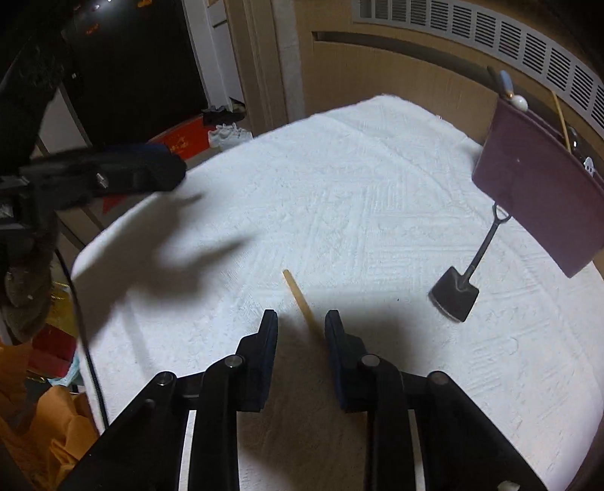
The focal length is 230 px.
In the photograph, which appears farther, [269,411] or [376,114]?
[376,114]

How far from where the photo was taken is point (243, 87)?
535 millimetres

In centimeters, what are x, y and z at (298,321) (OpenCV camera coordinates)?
(-0.1, 3.8, 13.3)

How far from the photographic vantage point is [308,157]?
219mm

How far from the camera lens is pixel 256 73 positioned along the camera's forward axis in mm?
439

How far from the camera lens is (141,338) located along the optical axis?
12.9 cm

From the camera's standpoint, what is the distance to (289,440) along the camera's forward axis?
0.312ft

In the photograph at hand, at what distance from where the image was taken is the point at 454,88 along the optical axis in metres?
0.221

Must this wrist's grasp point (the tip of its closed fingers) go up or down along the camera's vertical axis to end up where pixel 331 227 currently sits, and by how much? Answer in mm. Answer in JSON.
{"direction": "up", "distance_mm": 57}

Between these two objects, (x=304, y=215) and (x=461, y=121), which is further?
(x=461, y=121)

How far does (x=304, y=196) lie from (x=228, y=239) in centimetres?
7.1

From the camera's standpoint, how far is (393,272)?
0.145 meters

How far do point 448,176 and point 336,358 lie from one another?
214 mm

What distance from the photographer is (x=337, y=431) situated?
0.096 m

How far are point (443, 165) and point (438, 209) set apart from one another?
0.078 metres

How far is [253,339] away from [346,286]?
0.071 metres

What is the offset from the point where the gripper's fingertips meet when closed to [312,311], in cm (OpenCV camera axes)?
(0.6, -0.4, 0.7)

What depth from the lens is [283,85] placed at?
491 mm

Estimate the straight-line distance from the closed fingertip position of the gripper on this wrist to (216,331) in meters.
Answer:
0.054

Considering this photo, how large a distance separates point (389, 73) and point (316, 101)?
0.263 m

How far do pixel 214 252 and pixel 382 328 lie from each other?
127mm

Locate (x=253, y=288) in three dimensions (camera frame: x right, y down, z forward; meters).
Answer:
(-0.030, 0.021, 0.146)

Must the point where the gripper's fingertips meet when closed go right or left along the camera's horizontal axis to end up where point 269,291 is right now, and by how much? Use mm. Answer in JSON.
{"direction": "left", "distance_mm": 21}

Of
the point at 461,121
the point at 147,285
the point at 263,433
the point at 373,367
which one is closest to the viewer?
the point at 373,367

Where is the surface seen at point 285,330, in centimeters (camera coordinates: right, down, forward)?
(-0.9, 4.3, 13.0)

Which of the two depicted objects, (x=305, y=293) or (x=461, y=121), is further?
(x=461, y=121)

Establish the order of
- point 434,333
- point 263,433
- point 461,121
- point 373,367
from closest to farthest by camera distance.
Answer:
point 373,367, point 263,433, point 434,333, point 461,121
